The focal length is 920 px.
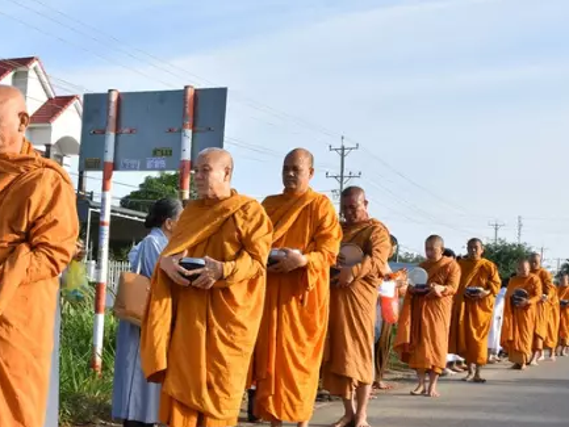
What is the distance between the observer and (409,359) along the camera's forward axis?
1057cm

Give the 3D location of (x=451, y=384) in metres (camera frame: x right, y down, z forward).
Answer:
(2.21, 2.27, 12.34)

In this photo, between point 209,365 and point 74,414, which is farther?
point 74,414

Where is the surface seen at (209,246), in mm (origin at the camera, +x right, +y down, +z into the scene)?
(-464, 204, 5670)

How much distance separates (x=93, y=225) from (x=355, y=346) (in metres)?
22.0

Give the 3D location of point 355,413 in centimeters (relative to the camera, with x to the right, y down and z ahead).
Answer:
(58, 164, 756)

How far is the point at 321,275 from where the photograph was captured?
643 centimetres

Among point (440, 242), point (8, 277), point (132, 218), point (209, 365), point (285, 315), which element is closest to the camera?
point (8, 277)

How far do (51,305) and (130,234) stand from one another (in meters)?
30.5

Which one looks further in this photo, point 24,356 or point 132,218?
point 132,218

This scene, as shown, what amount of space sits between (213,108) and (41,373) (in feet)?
18.7

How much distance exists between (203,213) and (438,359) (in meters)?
5.42

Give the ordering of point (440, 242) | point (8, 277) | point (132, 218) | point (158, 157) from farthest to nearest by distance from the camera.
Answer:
point (132, 218) → point (440, 242) → point (158, 157) → point (8, 277)

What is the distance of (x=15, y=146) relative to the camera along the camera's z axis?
3.81 metres

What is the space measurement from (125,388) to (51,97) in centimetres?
3181

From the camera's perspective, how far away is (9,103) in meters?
3.78

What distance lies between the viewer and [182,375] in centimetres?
531

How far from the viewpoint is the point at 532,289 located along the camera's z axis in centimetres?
1674

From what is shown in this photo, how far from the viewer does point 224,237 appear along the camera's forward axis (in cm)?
565

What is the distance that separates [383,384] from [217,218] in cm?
668

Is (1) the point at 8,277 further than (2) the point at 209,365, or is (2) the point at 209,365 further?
(2) the point at 209,365

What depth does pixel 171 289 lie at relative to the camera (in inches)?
219

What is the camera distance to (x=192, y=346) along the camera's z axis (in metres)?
5.35
